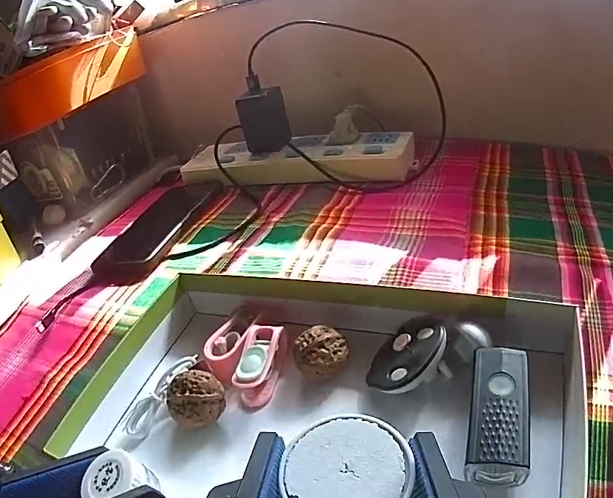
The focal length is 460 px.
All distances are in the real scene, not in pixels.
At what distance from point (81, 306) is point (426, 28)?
43.7 centimetres

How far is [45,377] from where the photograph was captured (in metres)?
0.290

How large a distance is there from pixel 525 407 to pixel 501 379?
0.058 ft

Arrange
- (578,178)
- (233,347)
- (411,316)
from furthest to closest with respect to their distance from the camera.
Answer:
(578,178) → (233,347) → (411,316)

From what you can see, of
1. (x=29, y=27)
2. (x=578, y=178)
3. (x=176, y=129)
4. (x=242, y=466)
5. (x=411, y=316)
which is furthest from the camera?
(x=176, y=129)

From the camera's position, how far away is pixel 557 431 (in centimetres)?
17.5

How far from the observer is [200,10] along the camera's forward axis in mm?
544

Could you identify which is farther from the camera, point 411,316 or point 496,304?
point 411,316

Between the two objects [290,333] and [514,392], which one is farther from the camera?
[290,333]

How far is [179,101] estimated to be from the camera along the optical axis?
0.622 m

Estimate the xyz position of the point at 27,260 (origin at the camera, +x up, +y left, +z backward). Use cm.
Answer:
(0.1, 34.1, -48.6)

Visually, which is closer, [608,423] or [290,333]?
[608,423]

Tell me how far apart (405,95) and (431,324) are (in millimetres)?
355

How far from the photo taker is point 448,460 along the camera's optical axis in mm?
179

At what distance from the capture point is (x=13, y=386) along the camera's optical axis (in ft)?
0.954

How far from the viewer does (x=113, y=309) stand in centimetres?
34.2

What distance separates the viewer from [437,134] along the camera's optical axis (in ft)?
1.667

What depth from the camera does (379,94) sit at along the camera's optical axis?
51.2 centimetres

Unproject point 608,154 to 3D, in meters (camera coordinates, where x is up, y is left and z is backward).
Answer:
(0.120, -0.328, -0.419)

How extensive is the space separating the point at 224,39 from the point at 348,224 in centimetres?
34.3

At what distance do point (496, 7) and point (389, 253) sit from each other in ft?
0.999

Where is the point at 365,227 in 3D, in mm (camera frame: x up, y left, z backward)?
(17, -46, -362)

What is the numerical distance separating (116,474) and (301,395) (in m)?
0.114
